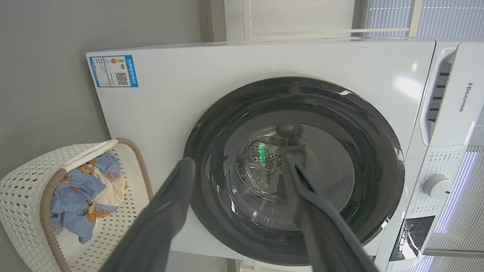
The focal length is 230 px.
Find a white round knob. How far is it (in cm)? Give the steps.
Location: (437, 186)
Endpoints: (427, 179), (449, 194)
Apparent span = sqrt((449 - 427)^2 + (194 - 179)^2) = 27 px
Real span: about 5.5 cm
Distance = focal length * real span / apparent span = 230 * 5.5 / 27 = 46.9 cm
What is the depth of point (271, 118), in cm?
45.0
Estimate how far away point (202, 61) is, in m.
0.434
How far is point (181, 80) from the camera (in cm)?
45.6
